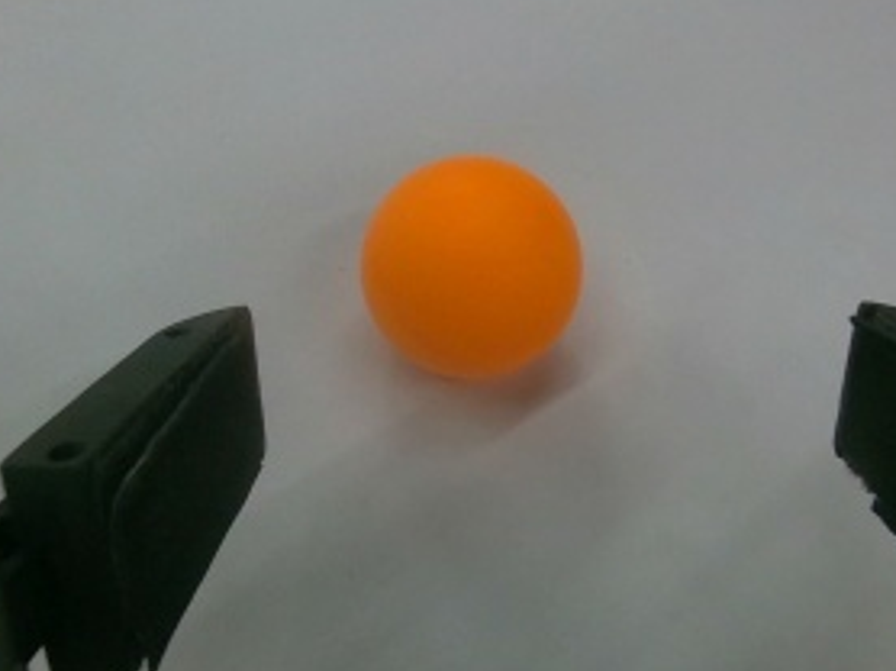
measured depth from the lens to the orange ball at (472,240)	113 millimeters
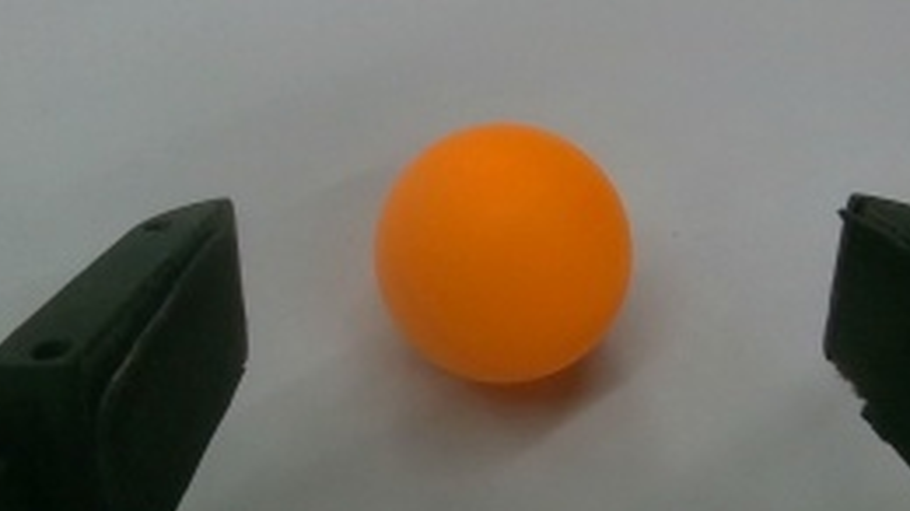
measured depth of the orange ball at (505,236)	105 millimeters
